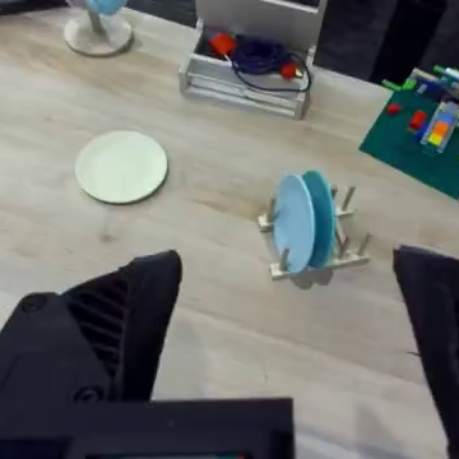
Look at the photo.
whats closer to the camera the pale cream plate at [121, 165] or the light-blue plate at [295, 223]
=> The light-blue plate.
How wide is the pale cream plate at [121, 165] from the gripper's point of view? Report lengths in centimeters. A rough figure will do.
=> 12 centimeters.
